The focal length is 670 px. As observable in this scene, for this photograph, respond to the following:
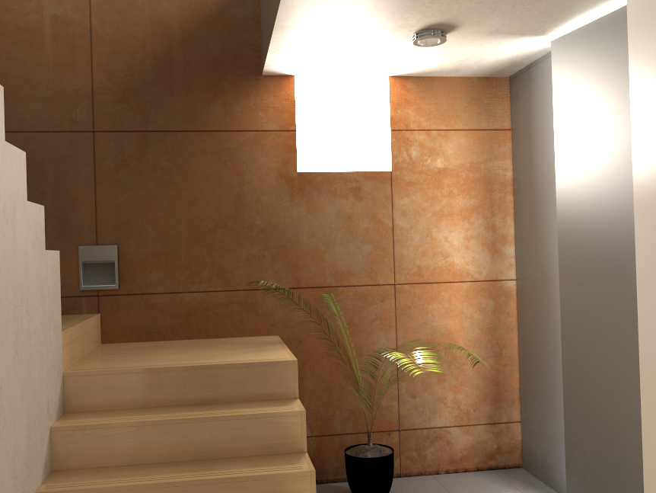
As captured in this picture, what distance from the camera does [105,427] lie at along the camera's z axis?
2.76 metres

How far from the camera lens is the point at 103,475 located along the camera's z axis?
266 cm

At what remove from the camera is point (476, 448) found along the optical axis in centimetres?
433

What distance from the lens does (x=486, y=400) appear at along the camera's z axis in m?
4.34

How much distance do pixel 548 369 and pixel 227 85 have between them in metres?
2.56

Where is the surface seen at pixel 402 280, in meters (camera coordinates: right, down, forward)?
(0.47, 0.21, 4.27)

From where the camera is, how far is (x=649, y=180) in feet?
8.78

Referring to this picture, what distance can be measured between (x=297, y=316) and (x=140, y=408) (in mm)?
1345

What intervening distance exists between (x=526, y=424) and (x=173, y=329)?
2.29 m

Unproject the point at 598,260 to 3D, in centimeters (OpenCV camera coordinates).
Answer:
(131, 7, 329)

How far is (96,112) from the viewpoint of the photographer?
398 centimetres

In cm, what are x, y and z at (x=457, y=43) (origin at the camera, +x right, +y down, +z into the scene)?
(70, -109, 366)

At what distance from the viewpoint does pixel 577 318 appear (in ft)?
11.3

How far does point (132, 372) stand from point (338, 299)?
5.01 ft

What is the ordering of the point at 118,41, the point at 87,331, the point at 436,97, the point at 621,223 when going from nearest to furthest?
1. the point at 621,223
2. the point at 87,331
3. the point at 118,41
4. the point at 436,97

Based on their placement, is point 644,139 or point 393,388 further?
point 393,388

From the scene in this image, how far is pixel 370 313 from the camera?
4229 mm

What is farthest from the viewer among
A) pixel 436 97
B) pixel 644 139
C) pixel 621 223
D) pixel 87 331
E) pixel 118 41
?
pixel 436 97

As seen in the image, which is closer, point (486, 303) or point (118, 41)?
point (118, 41)

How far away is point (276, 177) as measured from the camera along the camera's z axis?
415 cm

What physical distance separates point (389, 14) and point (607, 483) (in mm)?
2464

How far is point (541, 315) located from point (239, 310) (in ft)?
5.96
